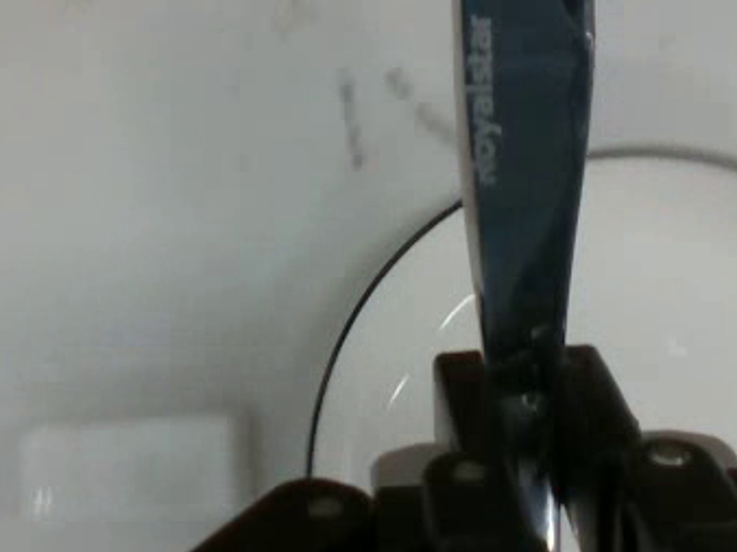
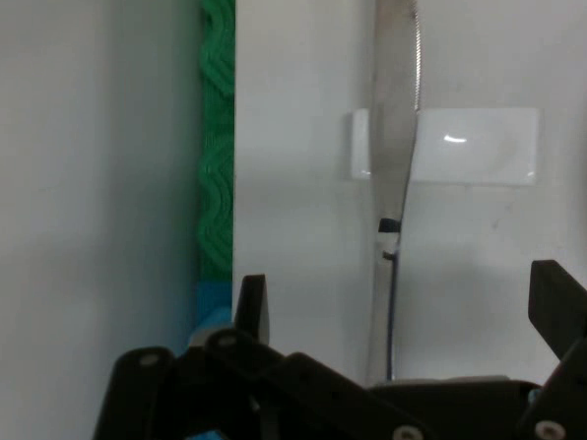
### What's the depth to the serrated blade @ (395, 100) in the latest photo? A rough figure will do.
10 inches

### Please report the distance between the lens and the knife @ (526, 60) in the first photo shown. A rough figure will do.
7 inches

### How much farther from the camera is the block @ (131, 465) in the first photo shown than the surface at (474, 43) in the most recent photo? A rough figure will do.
7 inches

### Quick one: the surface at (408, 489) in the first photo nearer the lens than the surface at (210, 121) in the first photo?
Yes

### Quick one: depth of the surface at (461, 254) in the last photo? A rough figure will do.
10 inches

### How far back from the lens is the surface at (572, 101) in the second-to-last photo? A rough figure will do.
7 inches

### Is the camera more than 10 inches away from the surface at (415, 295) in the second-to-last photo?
Yes

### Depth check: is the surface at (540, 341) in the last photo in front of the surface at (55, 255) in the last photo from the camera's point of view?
Yes

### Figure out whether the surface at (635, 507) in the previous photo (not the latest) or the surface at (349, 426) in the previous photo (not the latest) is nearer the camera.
The surface at (635, 507) in the previous photo (not the latest)

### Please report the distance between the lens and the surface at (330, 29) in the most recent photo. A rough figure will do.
11 inches

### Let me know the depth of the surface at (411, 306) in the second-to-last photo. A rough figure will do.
15 inches

